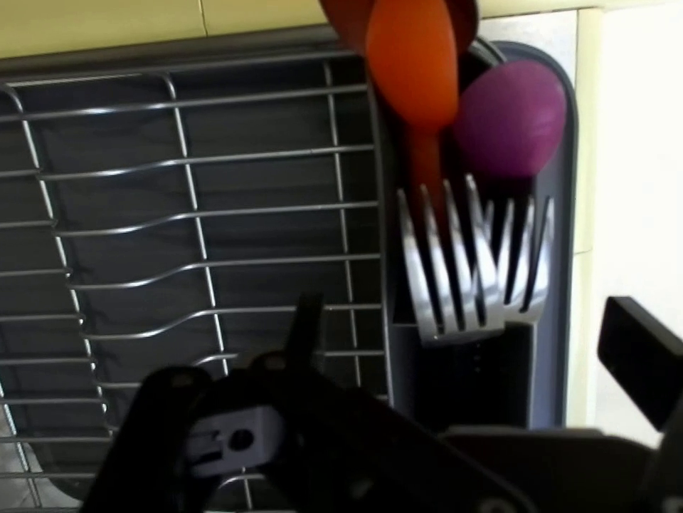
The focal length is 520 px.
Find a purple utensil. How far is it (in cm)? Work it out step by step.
Location: (510, 117)
Edge pixels: (454, 119), (565, 119)
Apparent size = 565 - 454 = 111 px
Real size ≈ 3.2 cm
Distance from the camera = focal length × real size / apparent size = 520 × 3.2 / 111 = 15.0 cm
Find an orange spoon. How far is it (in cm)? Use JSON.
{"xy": [414, 68], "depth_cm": 14.8}
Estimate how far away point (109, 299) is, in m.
0.330
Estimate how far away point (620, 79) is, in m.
0.309
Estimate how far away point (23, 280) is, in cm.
33.6
